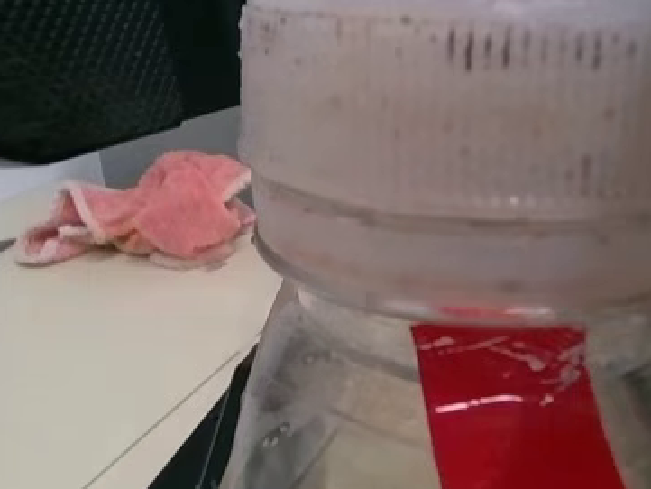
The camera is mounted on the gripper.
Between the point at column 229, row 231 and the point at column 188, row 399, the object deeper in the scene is the point at column 229, row 231.
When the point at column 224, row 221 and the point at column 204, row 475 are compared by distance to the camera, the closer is the point at column 204, row 475.
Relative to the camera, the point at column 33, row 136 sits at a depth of 8.1 centimeters.
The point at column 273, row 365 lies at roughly 7.1 centimeters from the camera.
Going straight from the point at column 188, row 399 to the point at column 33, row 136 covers 37.4 centimeters.
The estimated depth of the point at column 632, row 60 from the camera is 6.3 centimeters.
